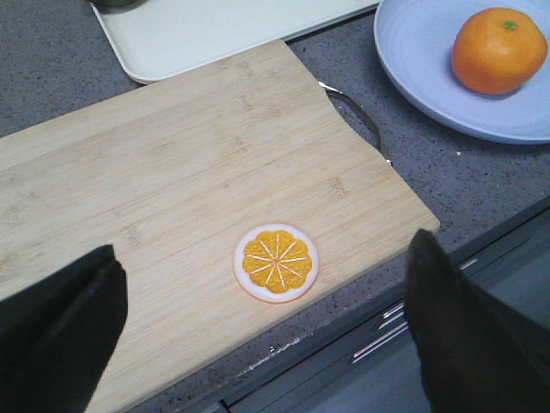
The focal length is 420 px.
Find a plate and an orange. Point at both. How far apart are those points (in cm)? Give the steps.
Plate: at (415, 30), depth ~ 44.2 cm
Orange: at (501, 46), depth ~ 36.8 cm
Difference in the image plane ~ 6.5 cm
Depth difference = 44.2 - 36.8 = 7.4 cm
Total distance = sqrt(difference in the image plane**2 + depth difference**2) = sqrt(6.5**2 + 7.4**2) = 9.8 cm
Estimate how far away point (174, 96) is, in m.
0.375
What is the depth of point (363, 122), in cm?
38.1
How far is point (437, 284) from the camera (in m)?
0.091
